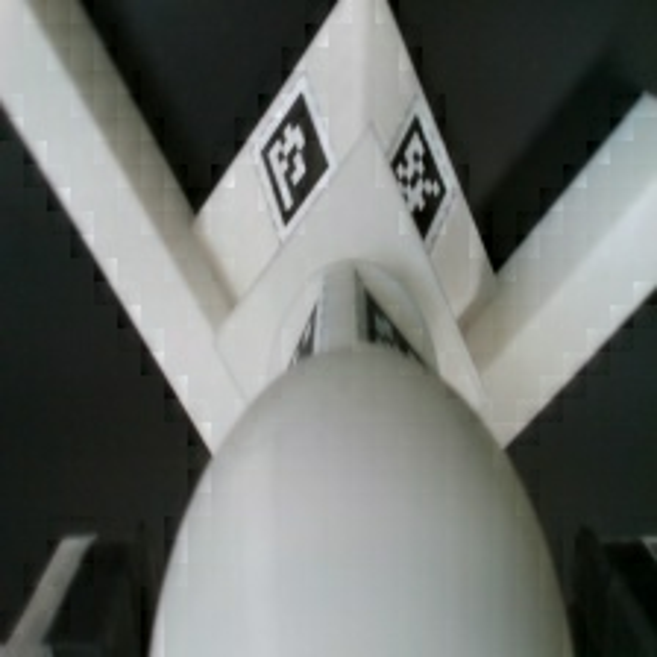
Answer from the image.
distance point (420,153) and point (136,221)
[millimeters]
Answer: 99 millimeters
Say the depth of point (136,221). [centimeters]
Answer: 15.4 centimeters
